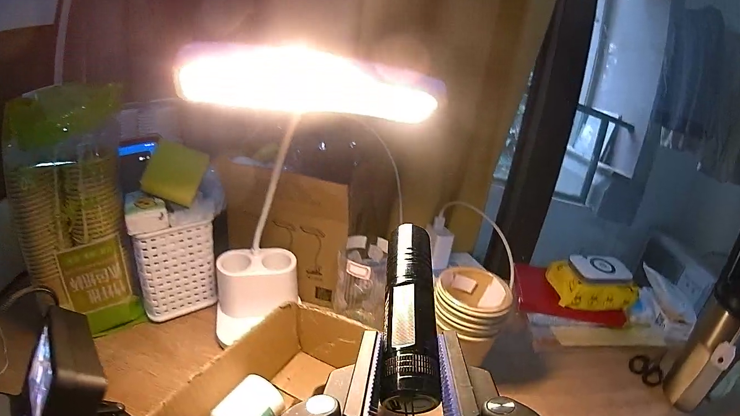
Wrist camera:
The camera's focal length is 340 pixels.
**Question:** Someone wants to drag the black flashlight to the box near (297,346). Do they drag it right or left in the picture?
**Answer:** Left.

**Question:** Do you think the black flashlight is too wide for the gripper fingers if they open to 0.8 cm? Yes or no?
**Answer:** Yes.

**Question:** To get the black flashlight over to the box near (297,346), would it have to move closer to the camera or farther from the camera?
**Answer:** Farther.

